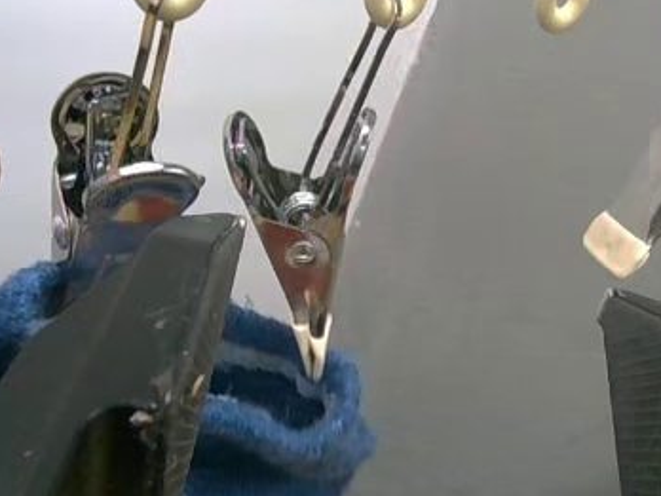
The surface at (215,322) sits 84 mm from the camera.
Between the surface at (46,367) and the surface at (648,308), the more distant from the lens is the surface at (648,308).
The surface at (187,282) appears at a camera distance of 80 mm.
From the lens, the surface at (625,341) is about 96 mm away.
